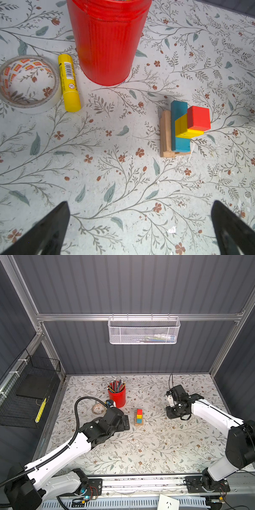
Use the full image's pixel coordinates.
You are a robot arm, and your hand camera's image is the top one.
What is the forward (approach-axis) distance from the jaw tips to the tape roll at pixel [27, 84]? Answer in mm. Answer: 201 mm
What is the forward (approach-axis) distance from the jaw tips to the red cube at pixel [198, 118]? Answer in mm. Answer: 131 mm
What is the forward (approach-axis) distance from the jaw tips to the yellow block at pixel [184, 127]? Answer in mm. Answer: 142 mm
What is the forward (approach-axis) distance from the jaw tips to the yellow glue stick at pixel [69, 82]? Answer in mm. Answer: 195 mm
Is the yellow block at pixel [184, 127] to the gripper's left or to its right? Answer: Right
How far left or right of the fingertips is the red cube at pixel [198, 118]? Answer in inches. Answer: Right: 3.5 in
